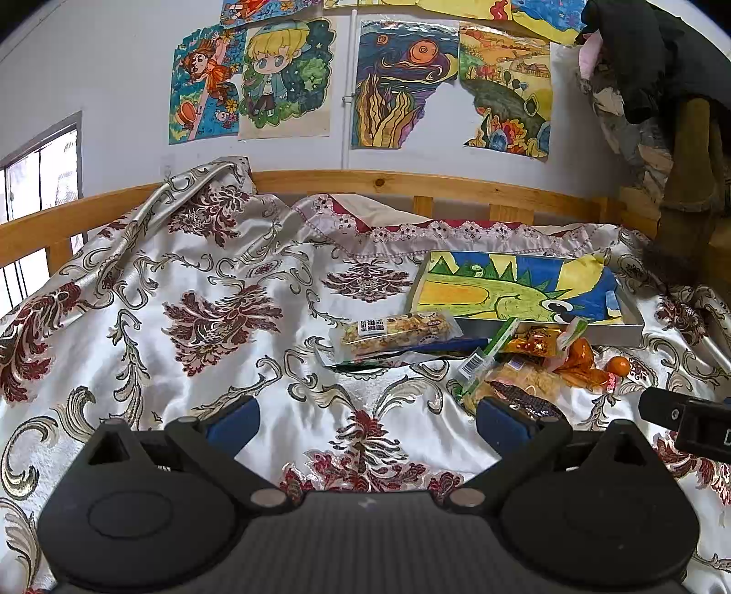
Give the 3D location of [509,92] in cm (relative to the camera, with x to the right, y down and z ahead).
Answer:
(36.3, -57.9, 67.6)

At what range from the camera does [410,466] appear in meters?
0.252

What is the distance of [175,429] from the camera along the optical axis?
0.083m

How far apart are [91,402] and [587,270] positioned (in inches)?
29.14

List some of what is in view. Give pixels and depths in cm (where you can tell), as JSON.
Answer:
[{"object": "nut bar", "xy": [398, 331], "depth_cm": 38.0}, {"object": "window", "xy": [41, 169]}, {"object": "patterned bedspread", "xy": [192, 283], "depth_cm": 43.6}, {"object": "wooden bed rail", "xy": [411, 183], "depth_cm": 75.0}, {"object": "orange", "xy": [619, 366], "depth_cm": 34.0}]

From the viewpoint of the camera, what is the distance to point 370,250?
736mm

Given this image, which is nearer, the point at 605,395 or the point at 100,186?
the point at 605,395

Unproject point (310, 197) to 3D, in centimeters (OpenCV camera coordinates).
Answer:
(-12.1, -24.9, 66.6)

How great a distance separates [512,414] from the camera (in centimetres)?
10.9

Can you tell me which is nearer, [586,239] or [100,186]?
[586,239]

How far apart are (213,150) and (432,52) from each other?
2.117 ft

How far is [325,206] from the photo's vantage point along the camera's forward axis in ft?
2.224

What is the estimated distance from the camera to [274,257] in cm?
59.8

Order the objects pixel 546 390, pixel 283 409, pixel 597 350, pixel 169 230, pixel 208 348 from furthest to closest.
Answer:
pixel 169 230 > pixel 597 350 > pixel 208 348 > pixel 546 390 > pixel 283 409

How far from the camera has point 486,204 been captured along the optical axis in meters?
0.750

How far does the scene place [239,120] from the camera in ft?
2.488

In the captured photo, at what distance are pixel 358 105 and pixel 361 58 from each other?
139 mm

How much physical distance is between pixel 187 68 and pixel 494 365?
3.569ft
